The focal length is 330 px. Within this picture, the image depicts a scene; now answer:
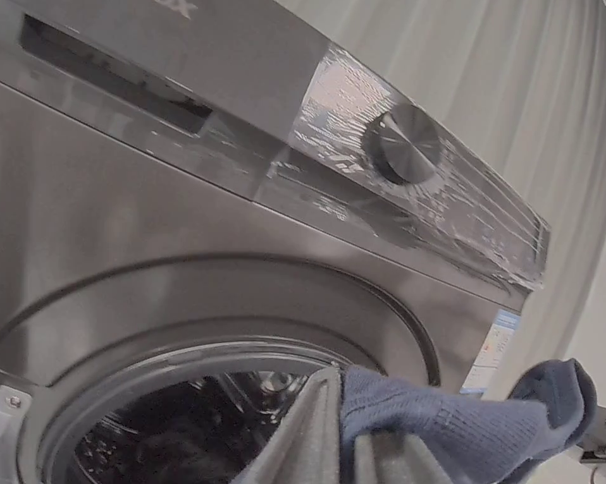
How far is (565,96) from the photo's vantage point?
1.168 m

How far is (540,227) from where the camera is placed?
0.341 meters

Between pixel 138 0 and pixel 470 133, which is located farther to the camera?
pixel 470 133

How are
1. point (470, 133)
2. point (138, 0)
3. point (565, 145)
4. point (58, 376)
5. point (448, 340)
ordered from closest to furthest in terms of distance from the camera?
point (138, 0), point (58, 376), point (448, 340), point (470, 133), point (565, 145)

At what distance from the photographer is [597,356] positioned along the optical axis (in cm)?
164.0

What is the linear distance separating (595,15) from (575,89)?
2.372 ft

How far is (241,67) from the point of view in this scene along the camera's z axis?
0.169 m

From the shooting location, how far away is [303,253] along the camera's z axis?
0.219 metres

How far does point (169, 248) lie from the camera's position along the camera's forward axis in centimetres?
18.7

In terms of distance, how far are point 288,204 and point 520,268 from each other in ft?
0.915

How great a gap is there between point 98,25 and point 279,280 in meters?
0.186

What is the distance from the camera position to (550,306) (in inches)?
59.66

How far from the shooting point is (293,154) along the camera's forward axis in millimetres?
192

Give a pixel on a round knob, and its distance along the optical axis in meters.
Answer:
(405, 145), 0.212 meters

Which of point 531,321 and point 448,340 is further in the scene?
point 531,321

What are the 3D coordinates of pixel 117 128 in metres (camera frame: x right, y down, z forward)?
(-0.100, -0.058, 0.157)

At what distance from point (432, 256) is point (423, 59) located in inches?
31.21

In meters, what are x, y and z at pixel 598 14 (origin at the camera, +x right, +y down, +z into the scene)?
(1.835, -1.387, 1.243)
